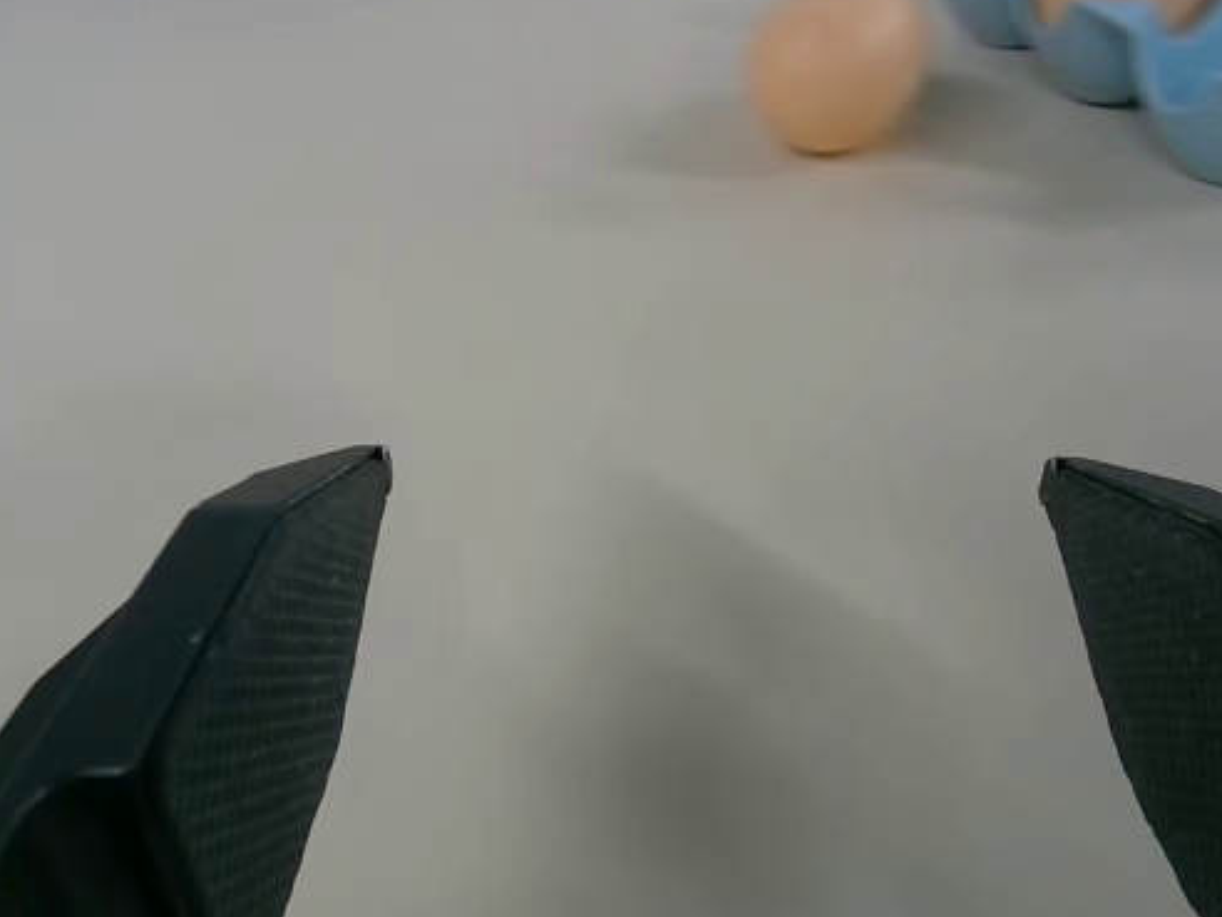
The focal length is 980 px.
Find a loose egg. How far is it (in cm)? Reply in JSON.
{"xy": [838, 58], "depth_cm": 22.4}
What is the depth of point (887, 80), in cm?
22.5
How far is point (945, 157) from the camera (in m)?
0.235
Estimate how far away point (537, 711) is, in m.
0.121
